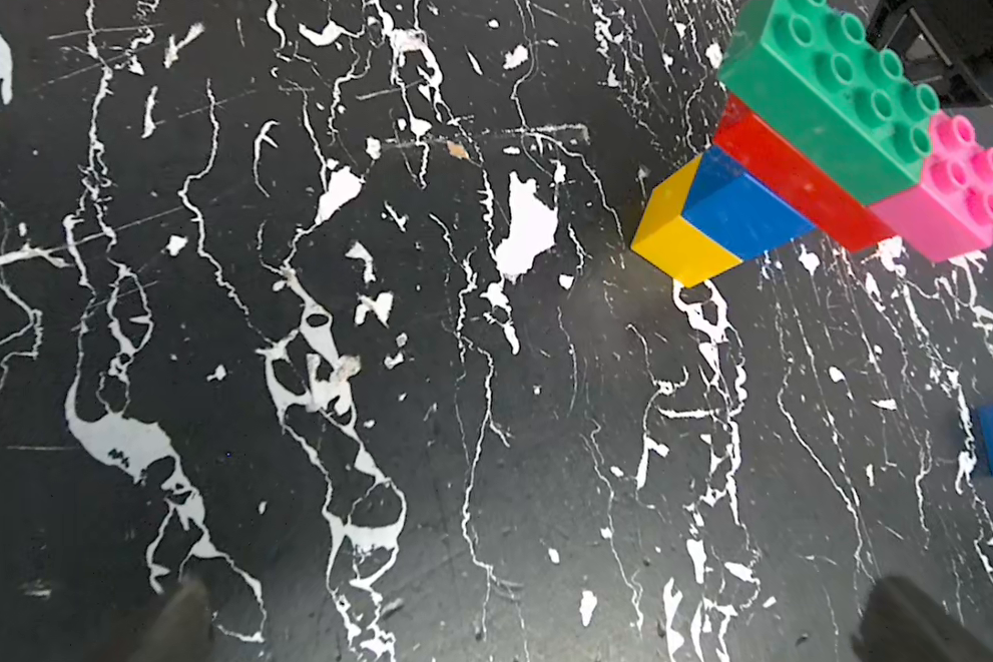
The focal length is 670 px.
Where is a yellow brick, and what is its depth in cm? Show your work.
Location: (667, 242)
Endpoints: (657, 187), (699, 283)
Size in pixels = √((699 − 657)² + (283 − 187)²) = 105 px
True size ≈ 4.2 cm
Distance = focal length × true size / size in pixels = 670 × 4.2 / 105 = 26.8 cm
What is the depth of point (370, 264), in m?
0.242
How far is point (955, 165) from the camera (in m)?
0.198
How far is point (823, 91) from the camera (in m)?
0.186
